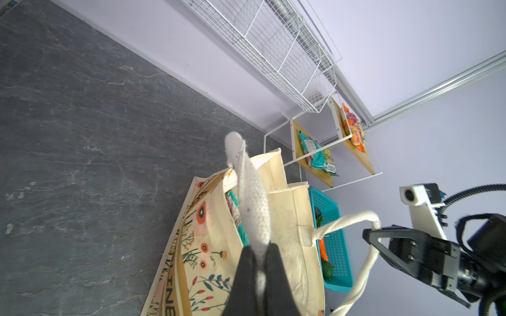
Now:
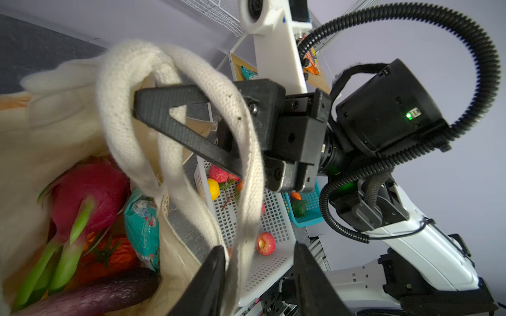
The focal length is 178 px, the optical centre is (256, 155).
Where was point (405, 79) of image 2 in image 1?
moved
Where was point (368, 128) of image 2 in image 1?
moved
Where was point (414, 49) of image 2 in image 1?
[456, 151]
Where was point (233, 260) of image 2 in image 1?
moved
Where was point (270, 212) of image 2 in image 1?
hidden
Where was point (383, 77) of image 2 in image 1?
moved
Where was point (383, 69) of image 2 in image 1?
moved
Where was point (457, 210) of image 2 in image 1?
out of view
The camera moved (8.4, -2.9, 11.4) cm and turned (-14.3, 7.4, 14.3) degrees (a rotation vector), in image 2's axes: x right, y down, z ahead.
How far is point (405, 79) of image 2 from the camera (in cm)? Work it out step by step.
Match in image 1: it moved, so can't triangulate
Depth by eye ≈ 13.3 cm
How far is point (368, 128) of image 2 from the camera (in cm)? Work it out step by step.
Match in image 1: it moved, so can't triangulate
Depth by eye ≈ 15.3 cm
